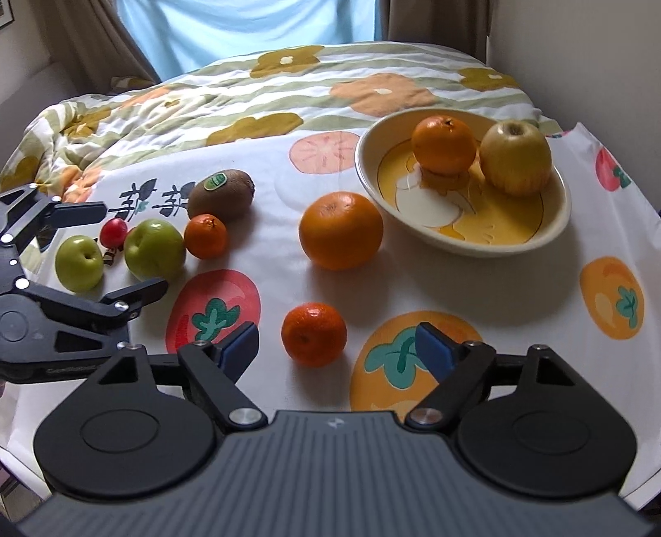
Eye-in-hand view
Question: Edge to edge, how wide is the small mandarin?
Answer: Around 38 mm

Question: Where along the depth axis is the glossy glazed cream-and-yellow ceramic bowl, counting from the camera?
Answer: Around 190 mm

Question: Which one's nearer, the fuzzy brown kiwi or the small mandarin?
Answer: The small mandarin

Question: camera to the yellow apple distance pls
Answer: Around 215 mm

